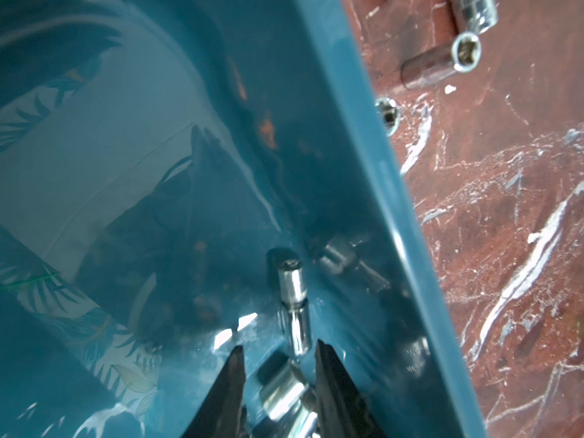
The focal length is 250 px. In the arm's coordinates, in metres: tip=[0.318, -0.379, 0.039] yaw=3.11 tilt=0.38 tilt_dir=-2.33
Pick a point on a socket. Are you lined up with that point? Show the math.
Socket: pixel (282, 389)
Spot straight below the gripper: (272, 327)
Gap right in the picture ≈ 0.003 m
Gap up in the picture ≈ -0.022 m
Picture right, in the arm's axes = (cos(yaw), sin(yaw)) = (cos(3.11), sin(3.11)) = (-1.000, 0.032)
Picture up, in the arm's axes = (-sin(yaw), cos(yaw)) = (-0.032, -1.000)
Move = gap right * picture right + gap up * picture up = 0.003 * (-1.000, 0.032) + (-0.022) * (-0.032, -1.000) = (-0.002, 0.022) m
Goal = tip + move = (0.318, -0.379) + (-0.002, 0.022) = (0.316, -0.357) m
Distance to move = sqrt((-0.002)^2 + 0.022^2) = 0.022 m
Lined up (within 0.02 m)? 0.022 >= 0.02, so no
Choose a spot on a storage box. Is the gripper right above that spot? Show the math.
Storage box: pixel (350, 119)
Spot straight below the gripper: (272, 327)
Gap right in the picture ≈ -0.001 m
Gap up in the picture ≈ 0.073 m
Picture right, in the arm's axes = (cos(yaw), sin(yaw)) = (cos(3.11), sin(3.11)) = (-1.000, 0.032)
Picture up, in the arm's axes = (-sin(yaw), cos(yaw)) = (-0.032, -1.000)
Move = gap right * picture right + gap up * picture up = -0.001 * (-1.000, 0.032) + 0.073 * (-0.032, -1.000) = (-0.001, -0.073) m
Goal = tip + move = (0.318, -0.379) + (-0.001, -0.073) = (0.317, -0.452) m
Distance to move = sqrt((-0.001)^2 + (-0.073)^2) = 0.073 m
Lined up (within 0.02 m)? 0.073 >= 0.02, so no
